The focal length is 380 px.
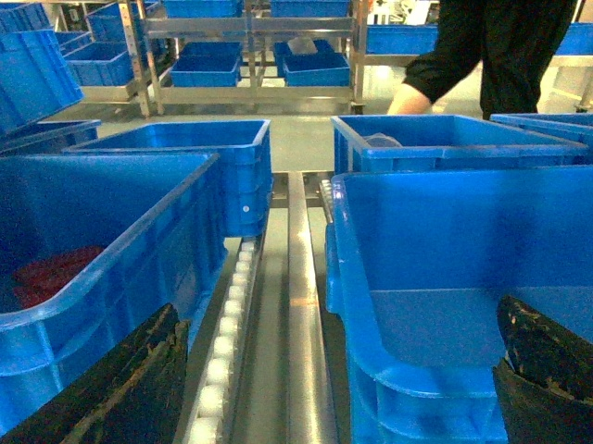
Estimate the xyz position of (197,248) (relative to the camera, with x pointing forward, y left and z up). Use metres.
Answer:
(0.457, 0.132, -0.022)

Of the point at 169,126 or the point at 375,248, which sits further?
the point at 169,126

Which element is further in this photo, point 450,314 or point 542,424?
point 450,314

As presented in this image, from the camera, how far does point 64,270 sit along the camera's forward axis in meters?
0.490

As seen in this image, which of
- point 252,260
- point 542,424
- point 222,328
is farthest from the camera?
point 252,260

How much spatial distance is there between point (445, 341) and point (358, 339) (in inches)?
10.98

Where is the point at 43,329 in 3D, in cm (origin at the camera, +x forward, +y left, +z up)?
(18.0, 12.7, -4.9)

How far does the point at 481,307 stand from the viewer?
0.453 m

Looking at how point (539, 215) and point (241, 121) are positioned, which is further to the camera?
point (241, 121)

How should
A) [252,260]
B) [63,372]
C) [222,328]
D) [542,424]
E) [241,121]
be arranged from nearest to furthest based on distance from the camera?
[542,424] < [63,372] < [222,328] < [252,260] < [241,121]

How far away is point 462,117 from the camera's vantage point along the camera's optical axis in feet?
3.122

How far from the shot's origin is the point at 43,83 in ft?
2.639

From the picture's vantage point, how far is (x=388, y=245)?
18.09 inches

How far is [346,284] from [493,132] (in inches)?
29.59

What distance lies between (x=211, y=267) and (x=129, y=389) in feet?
1.481

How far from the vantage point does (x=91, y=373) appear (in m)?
0.072

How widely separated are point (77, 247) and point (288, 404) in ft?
1.478

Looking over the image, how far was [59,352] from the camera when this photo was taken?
0.194 meters

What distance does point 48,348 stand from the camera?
0.186 metres

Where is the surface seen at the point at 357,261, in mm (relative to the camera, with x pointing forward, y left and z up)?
(240, -33, -20)

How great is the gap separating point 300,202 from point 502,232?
0.413m

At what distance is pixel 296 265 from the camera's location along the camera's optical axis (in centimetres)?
55.2

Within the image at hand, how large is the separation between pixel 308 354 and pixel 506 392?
0.333m
